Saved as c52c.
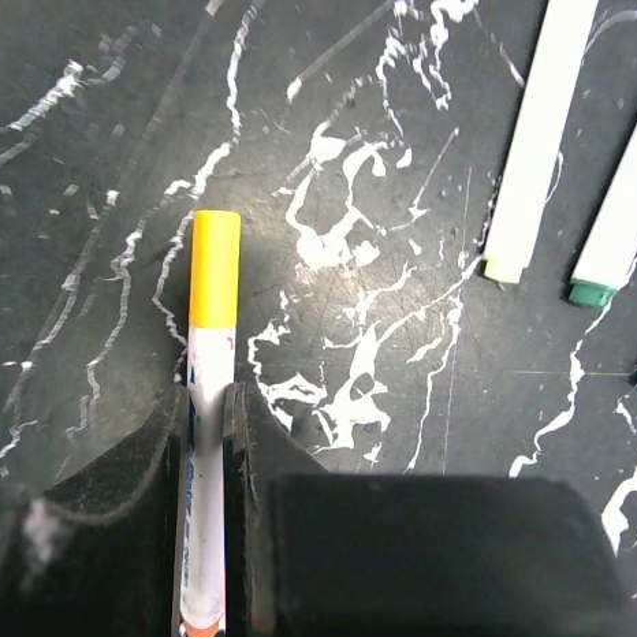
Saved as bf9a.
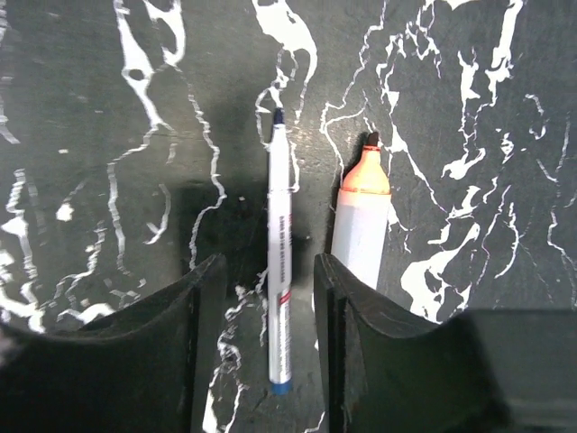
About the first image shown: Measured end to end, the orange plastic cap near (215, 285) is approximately 0.03 m.
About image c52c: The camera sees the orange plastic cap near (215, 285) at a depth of 0.14 m.
